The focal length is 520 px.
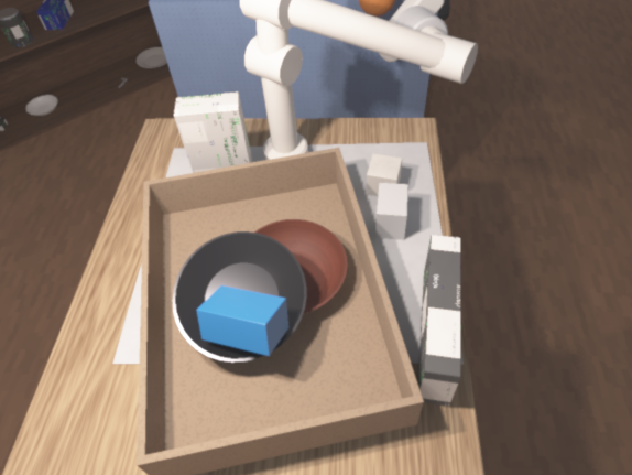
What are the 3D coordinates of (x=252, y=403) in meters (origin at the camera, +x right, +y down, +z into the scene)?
(-0.077, 0.200, 0.642)

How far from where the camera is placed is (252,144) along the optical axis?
92.3 centimetres

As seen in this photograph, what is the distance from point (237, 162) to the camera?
0.806 metres

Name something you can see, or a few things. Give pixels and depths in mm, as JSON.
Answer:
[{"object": "box", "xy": [213, 130], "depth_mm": 750}, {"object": "block", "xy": [382, 172], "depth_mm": 798}]

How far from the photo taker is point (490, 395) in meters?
1.290

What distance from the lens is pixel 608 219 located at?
5.195 feet

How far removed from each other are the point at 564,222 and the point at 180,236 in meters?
1.246

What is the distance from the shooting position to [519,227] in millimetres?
1584

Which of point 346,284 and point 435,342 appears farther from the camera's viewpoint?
point 346,284

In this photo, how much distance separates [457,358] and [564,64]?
189.2 centimetres

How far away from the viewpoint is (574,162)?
5.680 ft

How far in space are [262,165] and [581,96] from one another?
1.628 m

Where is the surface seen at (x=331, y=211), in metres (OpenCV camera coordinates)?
(0.024, -0.042, 0.815)

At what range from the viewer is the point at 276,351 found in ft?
2.234

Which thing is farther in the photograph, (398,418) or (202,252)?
(202,252)

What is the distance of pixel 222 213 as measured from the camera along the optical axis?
2.705 ft

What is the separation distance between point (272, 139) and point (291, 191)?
90 millimetres
